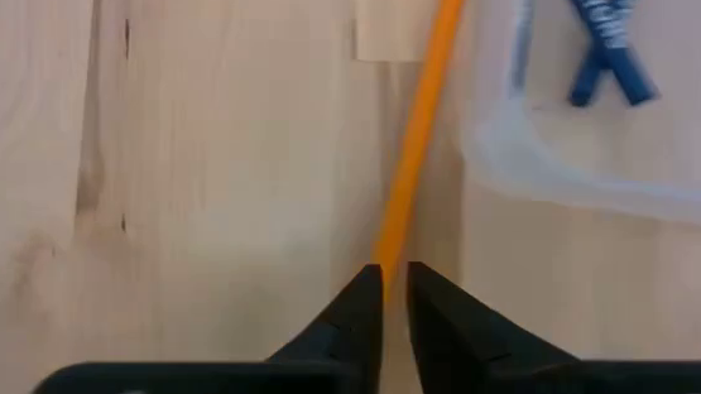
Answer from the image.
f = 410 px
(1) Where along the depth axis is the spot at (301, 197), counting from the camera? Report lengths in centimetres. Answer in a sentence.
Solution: The camera sees the spot at (301, 197) at a depth of 13.7 centimetres.
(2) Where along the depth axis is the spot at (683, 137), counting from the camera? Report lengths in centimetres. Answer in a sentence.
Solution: The camera sees the spot at (683, 137) at a depth of 13.8 centimetres.
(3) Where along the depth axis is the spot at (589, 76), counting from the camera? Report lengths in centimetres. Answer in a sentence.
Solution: The camera sees the spot at (589, 76) at a depth of 13.6 centimetres.
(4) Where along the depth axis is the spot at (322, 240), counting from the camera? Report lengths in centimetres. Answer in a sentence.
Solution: The camera sees the spot at (322, 240) at a depth of 13.6 centimetres.
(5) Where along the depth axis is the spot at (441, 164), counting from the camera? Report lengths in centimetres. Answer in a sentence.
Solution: The camera sees the spot at (441, 164) at a depth of 13.7 centimetres.
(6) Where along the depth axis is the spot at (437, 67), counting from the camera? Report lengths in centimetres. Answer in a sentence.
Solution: The camera sees the spot at (437, 67) at a depth of 13.9 centimetres.
